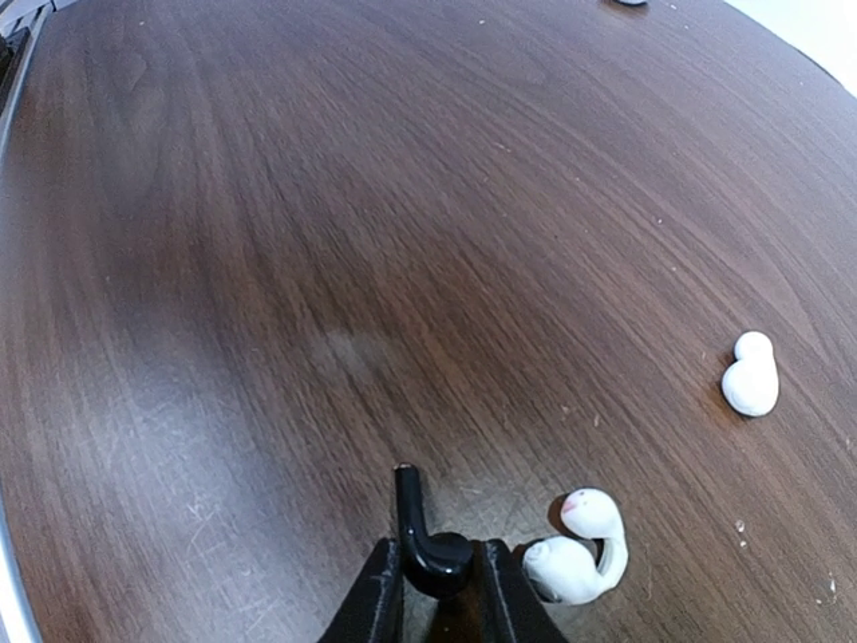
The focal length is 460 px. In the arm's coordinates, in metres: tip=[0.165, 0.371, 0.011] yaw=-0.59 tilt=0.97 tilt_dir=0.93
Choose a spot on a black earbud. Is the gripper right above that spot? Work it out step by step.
Black earbud: at (431, 547)
Where the gripper would land: (442, 562)
Offset right in the image ≈ -0.003 m
Offset up in the image ≈ 0.003 m
Image right, in the arm's axes = (cos(yaw), sin(yaw)) = (cos(-0.59), sin(-0.59)) = (0.831, -0.556)
Image up, in the arm's axes = (-sin(yaw), cos(yaw)) = (0.556, 0.831)
Move = offset right * image right + offset up * image up = -0.003 * (0.831, -0.556) + 0.003 * (0.556, 0.831) = (-0.001, 0.004) m
New position = tip + move = (0.165, 0.371) + (-0.001, 0.004) = (0.164, 0.375) m
Distance to move = sqrt((-0.001)^2 + 0.004^2) = 0.004 m
Lined up (within 0.02 m)? 0.004 < 0.02, so yes
